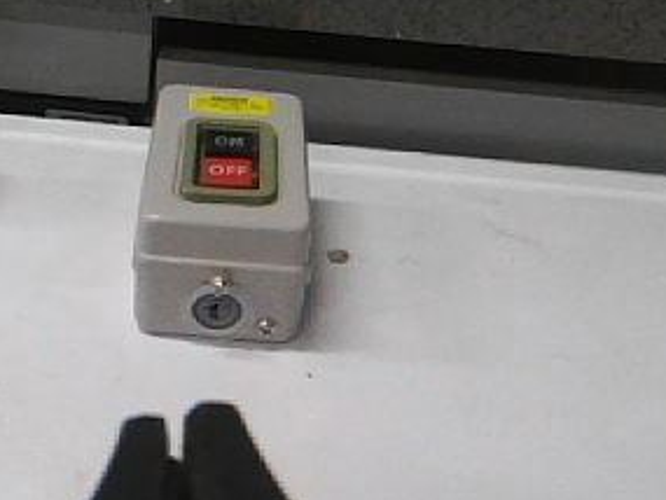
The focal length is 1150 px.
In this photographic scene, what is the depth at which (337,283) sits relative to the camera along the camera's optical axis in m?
0.433

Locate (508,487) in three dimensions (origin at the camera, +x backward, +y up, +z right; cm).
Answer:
(-35.8, -7.0, 5.1)

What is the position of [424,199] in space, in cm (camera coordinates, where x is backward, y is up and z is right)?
(-49.3, 2.1, 3.8)

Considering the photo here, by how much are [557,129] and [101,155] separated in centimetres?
20.3

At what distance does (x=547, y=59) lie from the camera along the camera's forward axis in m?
0.515

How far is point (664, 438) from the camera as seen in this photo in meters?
0.388

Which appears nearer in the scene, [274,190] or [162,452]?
[162,452]

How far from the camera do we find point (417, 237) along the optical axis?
46.8cm

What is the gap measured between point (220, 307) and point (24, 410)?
7.3 cm

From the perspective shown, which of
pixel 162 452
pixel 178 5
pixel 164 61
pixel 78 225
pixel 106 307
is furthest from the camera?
pixel 164 61

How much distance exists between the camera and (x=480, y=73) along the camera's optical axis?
20.51 inches

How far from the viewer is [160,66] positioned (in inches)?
19.96

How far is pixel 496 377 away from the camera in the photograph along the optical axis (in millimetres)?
401

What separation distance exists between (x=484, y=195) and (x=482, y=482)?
0.174 metres

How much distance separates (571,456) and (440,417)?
0.040 m

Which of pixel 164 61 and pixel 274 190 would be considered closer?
pixel 274 190

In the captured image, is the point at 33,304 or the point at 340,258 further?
the point at 340,258

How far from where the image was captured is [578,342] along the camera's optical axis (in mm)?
424

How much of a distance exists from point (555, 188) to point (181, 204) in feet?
0.675

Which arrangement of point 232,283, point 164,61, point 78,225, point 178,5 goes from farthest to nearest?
point 164,61
point 178,5
point 78,225
point 232,283

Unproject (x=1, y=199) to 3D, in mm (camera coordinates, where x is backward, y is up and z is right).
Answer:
(-449, 20, -132)

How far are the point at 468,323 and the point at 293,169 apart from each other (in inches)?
3.35

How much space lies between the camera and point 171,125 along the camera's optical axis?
416 mm
